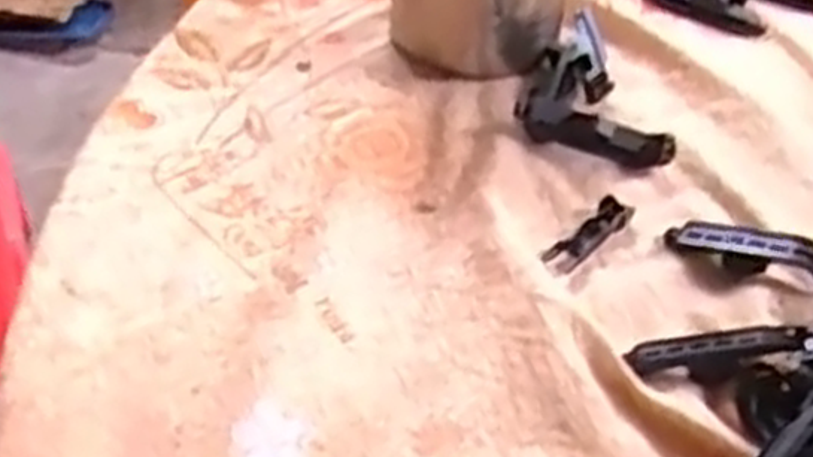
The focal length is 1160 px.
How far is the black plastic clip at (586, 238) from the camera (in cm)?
50.2
